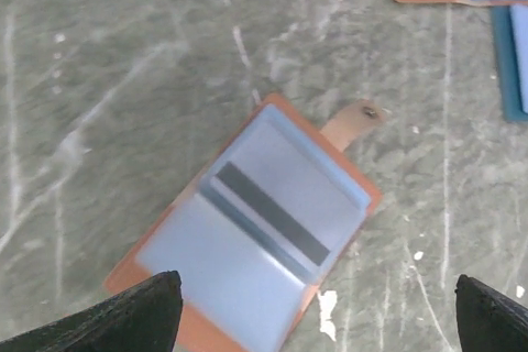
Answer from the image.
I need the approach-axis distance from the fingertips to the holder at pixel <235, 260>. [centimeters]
7.8 centimeters along the approach axis.
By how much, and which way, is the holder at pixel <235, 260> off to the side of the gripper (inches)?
Something like 2.1 inches to the left.
